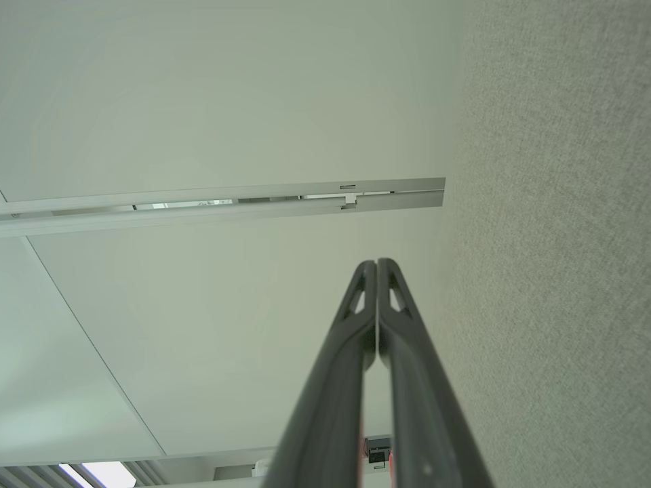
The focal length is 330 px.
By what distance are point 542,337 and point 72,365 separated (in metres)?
1.31

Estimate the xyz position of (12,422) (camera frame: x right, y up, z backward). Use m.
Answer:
(-1.115, -0.638, -1.258)

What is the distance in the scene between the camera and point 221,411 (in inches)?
47.01

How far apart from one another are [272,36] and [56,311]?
3.028 ft

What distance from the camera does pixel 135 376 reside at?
1.11 m

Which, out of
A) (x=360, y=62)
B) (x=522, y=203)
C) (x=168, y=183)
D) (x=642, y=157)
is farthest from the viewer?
(x=168, y=183)

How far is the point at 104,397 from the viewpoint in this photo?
1160 millimetres

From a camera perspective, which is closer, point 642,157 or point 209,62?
point 642,157

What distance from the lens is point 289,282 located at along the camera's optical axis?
2.991ft

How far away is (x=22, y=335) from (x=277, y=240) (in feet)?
2.71

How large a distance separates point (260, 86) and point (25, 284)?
2.696 feet

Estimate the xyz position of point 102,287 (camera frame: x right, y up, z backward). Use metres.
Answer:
(-0.589, -0.117, -0.948)

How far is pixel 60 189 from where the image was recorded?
2.708ft

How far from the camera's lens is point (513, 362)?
243 mm

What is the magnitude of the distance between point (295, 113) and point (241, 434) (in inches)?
45.36

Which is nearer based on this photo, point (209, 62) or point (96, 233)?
point (209, 62)

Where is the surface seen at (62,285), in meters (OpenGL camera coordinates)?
(-0.696, -0.109, -0.950)

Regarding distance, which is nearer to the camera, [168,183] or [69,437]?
[168,183]

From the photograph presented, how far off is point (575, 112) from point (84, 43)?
83.9 centimetres

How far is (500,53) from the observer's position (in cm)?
25.6

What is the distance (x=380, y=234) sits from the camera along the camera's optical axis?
2.694 feet

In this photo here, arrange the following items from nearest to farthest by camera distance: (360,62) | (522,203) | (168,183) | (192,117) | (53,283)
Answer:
1. (522,203)
2. (360,62)
3. (192,117)
4. (168,183)
5. (53,283)

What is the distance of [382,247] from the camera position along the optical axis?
0.84m
